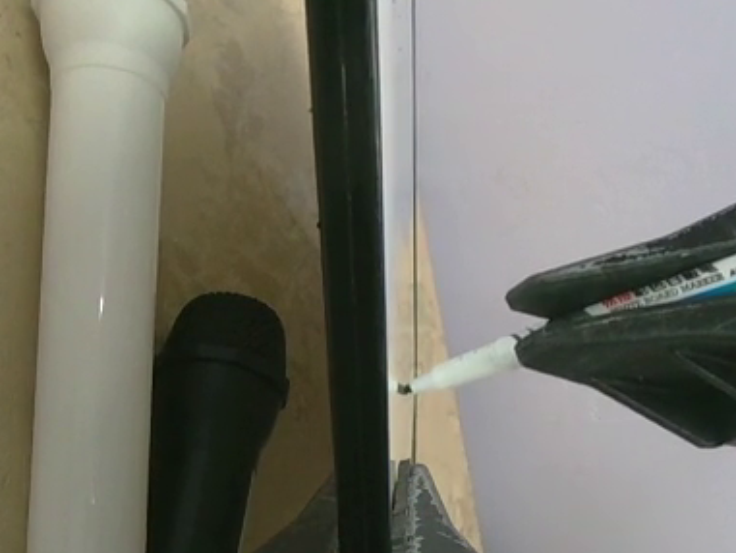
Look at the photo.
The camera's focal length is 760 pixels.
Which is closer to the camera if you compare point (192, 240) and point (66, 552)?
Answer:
Point (66, 552)
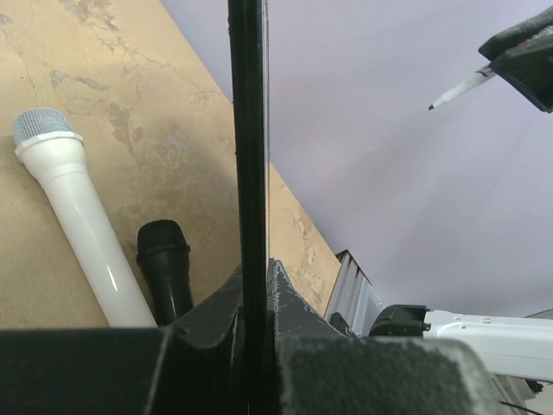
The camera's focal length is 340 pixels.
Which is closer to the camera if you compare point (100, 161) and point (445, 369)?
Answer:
Point (445, 369)
